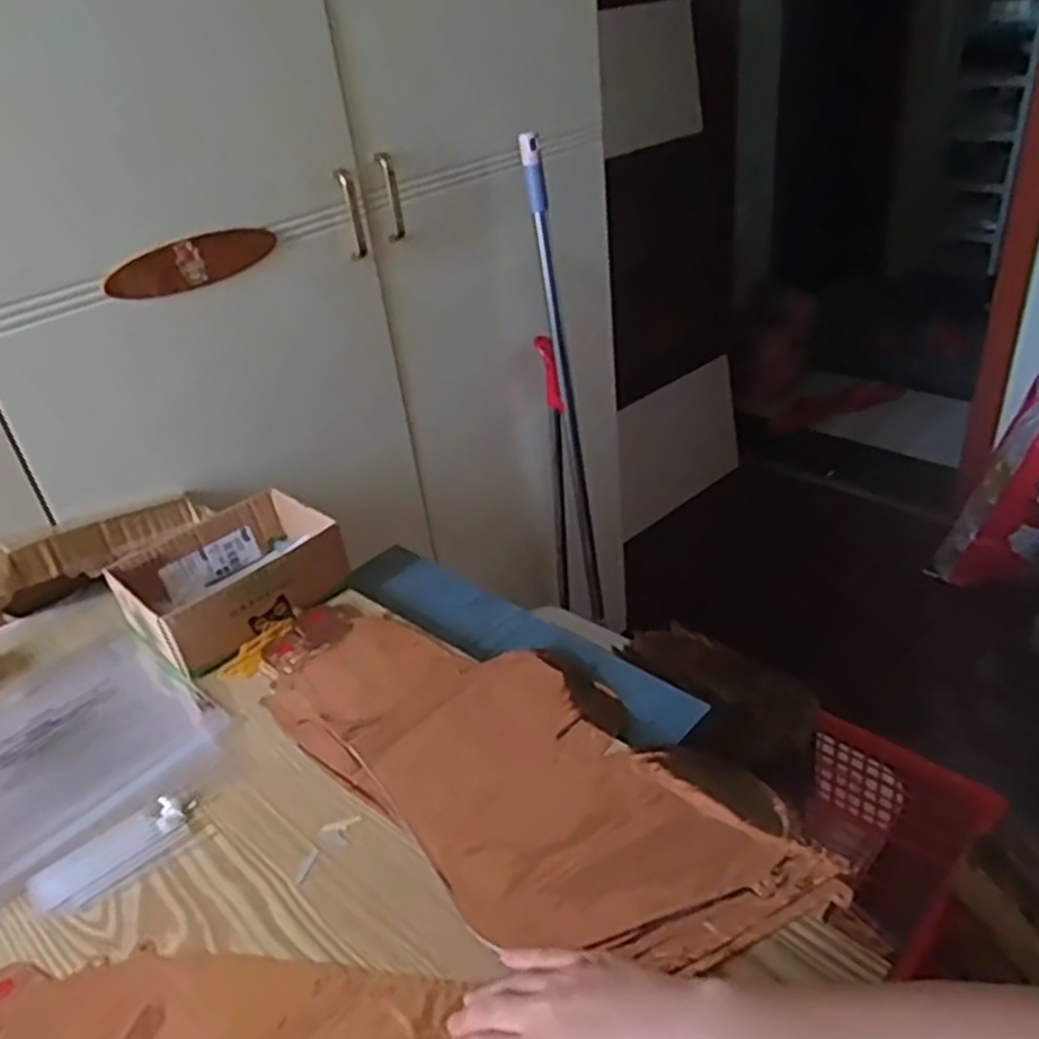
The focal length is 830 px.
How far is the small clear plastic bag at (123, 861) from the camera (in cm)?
57.2
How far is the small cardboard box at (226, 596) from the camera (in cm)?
77.7
